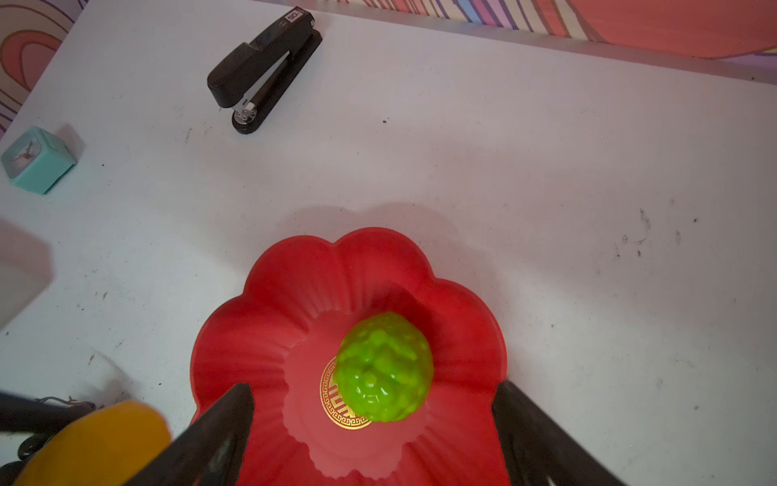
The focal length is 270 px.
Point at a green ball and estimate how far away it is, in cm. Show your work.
Location: (384, 371)
Edge pixels: (348, 405), (420, 332)
Size in pixels = √((420 - 348)² + (405 - 332)²) = 103 px
Physical size ≈ 6.8 cm
Depth = focal length × physical size / size in pixels = 270 × 6.8 / 103 = 17.8 cm
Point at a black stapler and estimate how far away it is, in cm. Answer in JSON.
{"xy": [249, 79], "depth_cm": 29.5}
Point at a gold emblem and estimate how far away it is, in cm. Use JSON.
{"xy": [333, 406], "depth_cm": 24.6}
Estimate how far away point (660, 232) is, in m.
0.238
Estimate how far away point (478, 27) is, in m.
0.335
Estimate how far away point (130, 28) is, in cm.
41.3
